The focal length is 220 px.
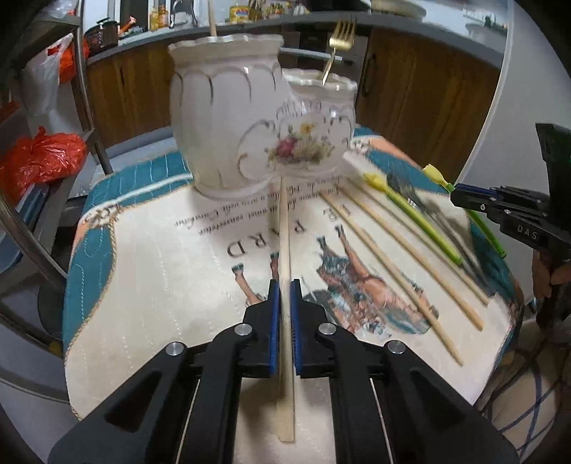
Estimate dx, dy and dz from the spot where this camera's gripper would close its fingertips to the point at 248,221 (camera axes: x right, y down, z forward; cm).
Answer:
(-2.7, -4.5, 4.0)

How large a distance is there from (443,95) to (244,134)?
534 millimetres

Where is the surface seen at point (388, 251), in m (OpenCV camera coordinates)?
(0.086, 0.014, 0.163)

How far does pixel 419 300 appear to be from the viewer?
134 mm

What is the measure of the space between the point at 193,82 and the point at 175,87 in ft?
0.07

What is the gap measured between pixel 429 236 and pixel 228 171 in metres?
0.19

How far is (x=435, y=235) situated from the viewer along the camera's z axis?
17.2 centimetres

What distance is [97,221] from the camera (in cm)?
15.5

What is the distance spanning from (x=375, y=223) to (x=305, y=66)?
889 mm

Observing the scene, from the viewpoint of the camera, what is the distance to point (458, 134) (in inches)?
13.99

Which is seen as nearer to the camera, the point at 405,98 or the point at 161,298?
the point at 161,298

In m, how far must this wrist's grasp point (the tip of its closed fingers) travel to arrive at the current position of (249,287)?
0.02

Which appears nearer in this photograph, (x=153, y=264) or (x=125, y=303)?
(x=125, y=303)

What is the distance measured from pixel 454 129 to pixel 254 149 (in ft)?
1.70

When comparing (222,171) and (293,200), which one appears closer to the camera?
(222,171)

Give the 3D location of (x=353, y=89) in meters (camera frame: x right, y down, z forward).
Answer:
(0.062, -0.127, 0.154)

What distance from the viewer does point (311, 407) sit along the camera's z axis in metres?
0.09

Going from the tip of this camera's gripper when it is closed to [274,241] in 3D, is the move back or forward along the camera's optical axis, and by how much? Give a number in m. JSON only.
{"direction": "forward", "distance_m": 0.030}

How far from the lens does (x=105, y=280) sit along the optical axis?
12.2 centimetres

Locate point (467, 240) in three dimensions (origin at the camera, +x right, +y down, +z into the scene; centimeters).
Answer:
(20.4, 0.6, 17.9)

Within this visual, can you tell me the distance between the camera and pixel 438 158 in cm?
43.7

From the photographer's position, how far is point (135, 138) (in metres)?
1.17

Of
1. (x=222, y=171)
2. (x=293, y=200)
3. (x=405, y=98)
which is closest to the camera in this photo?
(x=222, y=171)

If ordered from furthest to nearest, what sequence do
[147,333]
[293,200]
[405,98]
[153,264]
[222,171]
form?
[405,98], [293,200], [222,171], [153,264], [147,333]

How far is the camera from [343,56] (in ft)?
1.79

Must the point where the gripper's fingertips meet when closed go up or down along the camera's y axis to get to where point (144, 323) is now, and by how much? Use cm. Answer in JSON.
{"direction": "down", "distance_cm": 2.1}
